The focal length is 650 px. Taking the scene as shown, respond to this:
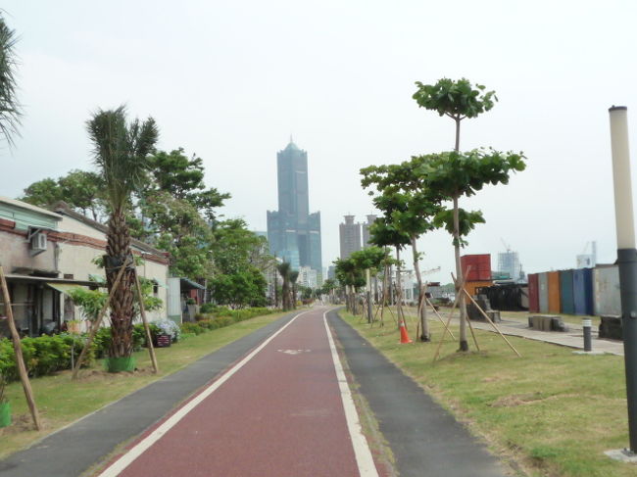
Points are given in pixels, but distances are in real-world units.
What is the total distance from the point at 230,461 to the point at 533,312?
116 ft

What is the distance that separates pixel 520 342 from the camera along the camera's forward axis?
732 inches

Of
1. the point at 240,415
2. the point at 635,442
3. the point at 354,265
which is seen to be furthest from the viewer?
the point at 354,265

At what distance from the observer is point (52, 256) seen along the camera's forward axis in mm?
23375

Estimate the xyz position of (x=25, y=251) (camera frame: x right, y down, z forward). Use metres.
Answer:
(-9.58, 0.42, 21.34)

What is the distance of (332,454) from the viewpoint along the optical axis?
23.0ft

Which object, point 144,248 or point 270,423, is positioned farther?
point 144,248

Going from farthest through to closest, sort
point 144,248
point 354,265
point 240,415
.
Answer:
point 354,265
point 144,248
point 240,415

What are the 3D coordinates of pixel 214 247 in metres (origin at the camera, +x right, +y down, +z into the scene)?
(-9.41, 0.80, 58.78)

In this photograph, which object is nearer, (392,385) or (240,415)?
(240,415)

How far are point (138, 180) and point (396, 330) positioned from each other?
52.7 feet

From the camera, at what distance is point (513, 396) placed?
387 inches

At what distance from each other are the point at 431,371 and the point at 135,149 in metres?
8.75

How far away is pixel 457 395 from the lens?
1051 cm

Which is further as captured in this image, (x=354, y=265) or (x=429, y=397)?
(x=354, y=265)

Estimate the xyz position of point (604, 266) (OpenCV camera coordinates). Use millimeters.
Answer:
(13417, 1335, 30625)

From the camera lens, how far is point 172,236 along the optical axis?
44125 mm

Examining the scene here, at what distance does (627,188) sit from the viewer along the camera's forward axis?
20.6 feet

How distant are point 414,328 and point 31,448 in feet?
75.3

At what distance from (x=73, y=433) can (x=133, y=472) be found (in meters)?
2.50

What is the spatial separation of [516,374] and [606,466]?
250 inches

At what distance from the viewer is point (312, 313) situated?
6806 centimetres

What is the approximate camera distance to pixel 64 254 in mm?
24484
